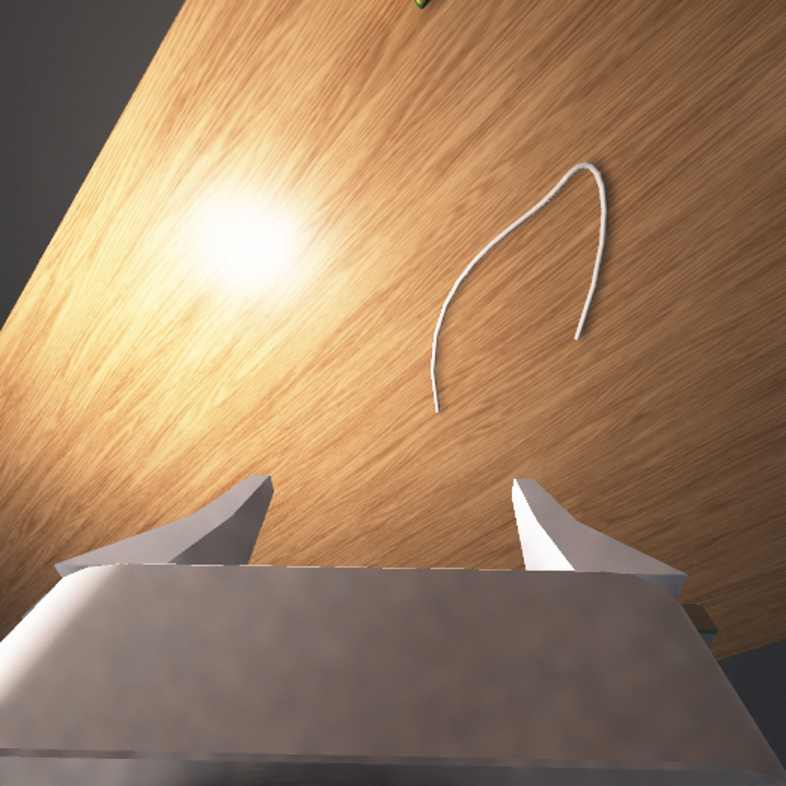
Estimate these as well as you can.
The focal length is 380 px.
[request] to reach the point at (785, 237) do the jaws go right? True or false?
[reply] true
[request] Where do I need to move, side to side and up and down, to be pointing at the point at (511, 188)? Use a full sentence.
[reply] For a straight-on approach to the point at (511, 188), shift the end effector 7.5 centimetres to the right and 8.8 centimetres up.
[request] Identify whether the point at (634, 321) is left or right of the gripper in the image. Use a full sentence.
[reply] For alignment with the point at (634, 321), the direction of travel is right.
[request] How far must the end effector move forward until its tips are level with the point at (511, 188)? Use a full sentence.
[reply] In the pointing direction, the distance still to close between the jaws and the point at (511, 188) is 24.1 centimetres.
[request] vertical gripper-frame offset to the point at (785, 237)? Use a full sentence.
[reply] From the hand camera's perspective, the point at (785, 237) is offset from the gripper centerline by 5.6 centimetres up.
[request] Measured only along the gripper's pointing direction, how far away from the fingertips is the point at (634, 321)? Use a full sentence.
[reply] Measured along the approach axis, the fingertips are short of the point at (634, 321) by 22.7 centimetres.
